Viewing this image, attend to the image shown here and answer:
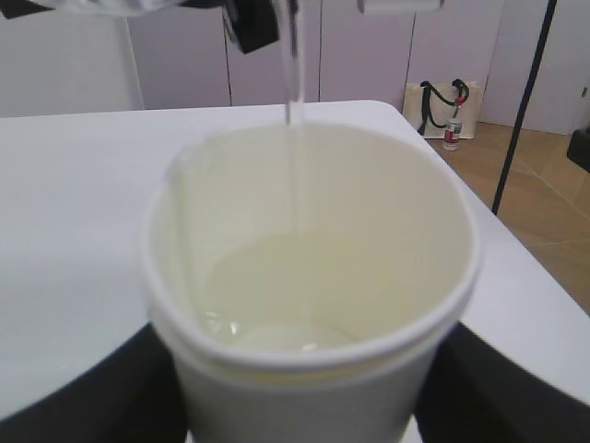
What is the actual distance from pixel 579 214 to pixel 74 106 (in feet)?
5.590

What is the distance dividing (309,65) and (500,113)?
3.320 ft

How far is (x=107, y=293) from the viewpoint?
242 mm

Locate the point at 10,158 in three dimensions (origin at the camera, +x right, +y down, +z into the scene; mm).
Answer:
(-232, -39, 373)

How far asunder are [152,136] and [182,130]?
0.092 ft

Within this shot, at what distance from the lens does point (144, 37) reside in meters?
1.864

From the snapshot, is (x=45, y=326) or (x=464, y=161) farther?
(x=464, y=161)

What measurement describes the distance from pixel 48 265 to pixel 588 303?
1396 mm

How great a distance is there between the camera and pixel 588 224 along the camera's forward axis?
62.00 inches

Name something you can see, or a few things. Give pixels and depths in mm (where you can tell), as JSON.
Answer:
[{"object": "black pole", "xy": [525, 102]}, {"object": "shallow pool", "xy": [277, 299]}, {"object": "bag", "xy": [442, 105], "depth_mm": 2190}]

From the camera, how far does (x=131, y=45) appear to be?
1855 mm

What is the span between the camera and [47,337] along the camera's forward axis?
0.712 ft

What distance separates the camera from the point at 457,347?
0.088 meters

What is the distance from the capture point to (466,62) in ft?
7.076

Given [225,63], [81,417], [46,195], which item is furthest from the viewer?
[225,63]

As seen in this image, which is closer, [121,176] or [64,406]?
[64,406]

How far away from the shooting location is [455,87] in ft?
7.172

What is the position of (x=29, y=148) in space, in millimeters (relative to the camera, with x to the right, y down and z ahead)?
(-226, -50, 390)
